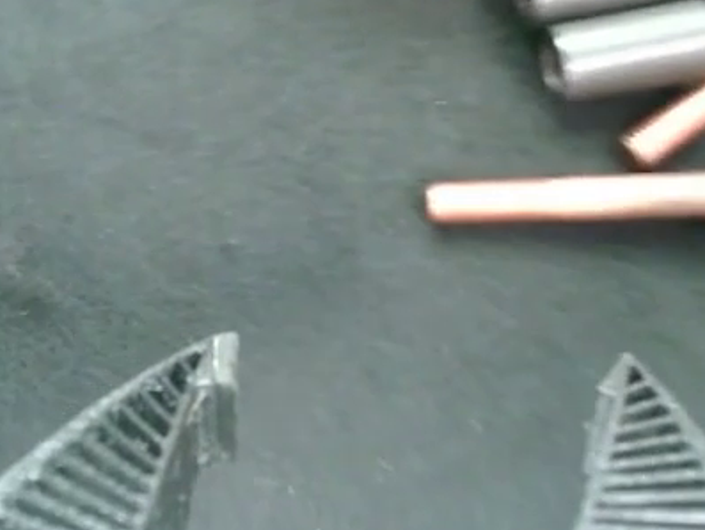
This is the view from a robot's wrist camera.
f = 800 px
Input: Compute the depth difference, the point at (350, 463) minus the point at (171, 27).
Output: Approximately -32 millimetres.
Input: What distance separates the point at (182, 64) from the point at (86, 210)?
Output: Approximately 52 millimetres.
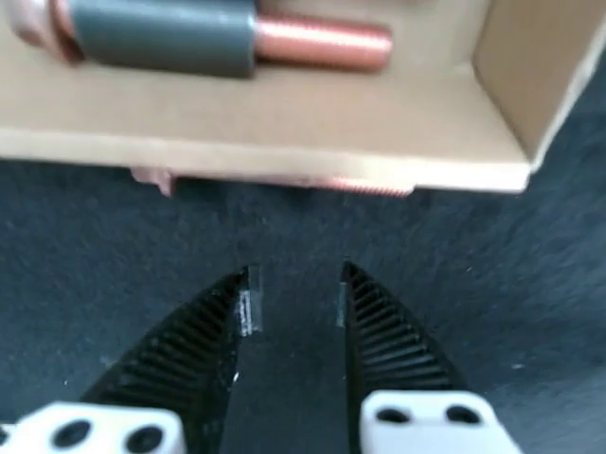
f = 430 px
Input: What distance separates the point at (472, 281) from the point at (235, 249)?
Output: Approximately 86 millimetres.
